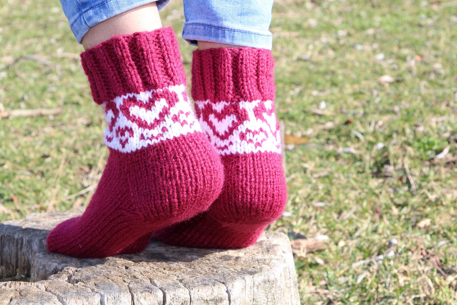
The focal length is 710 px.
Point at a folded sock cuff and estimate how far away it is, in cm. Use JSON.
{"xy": [134, 64], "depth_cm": 76.0}
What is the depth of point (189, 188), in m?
0.768
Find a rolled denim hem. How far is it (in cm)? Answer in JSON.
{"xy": [226, 36], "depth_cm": 80.9}
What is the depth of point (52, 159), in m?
1.376
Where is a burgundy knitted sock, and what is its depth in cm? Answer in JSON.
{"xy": [142, 150], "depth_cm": 77.2}
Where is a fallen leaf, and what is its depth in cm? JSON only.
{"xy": [307, 245], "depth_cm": 106.9}
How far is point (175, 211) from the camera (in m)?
0.773
